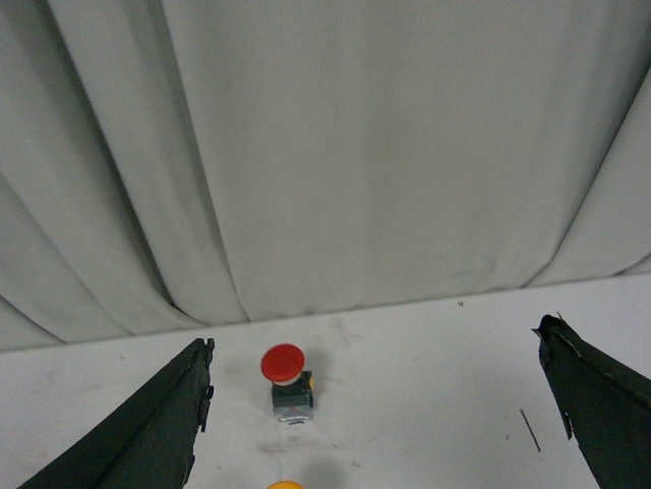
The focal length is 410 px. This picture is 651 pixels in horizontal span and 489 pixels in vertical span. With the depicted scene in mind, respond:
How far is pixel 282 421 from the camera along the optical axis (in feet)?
1.24

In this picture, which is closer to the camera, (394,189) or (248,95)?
(248,95)

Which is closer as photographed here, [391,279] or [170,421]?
[170,421]

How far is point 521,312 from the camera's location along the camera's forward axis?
0.45 m

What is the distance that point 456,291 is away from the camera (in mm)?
463

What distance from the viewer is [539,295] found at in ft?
1.53

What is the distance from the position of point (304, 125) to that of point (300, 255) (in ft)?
0.44

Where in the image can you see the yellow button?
(286, 485)

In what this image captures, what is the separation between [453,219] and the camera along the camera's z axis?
376 millimetres

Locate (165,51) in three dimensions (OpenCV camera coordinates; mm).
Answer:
(-107, -131, 266)

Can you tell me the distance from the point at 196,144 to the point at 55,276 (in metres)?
0.21

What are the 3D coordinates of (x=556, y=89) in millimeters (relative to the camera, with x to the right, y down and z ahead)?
(172, -119, 299)

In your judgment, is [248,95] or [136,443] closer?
[136,443]

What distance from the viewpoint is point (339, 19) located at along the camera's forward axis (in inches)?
10.09

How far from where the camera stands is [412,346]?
0.43 meters

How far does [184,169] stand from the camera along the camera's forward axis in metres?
0.32

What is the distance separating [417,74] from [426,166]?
77mm

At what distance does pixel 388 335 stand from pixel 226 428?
189 mm
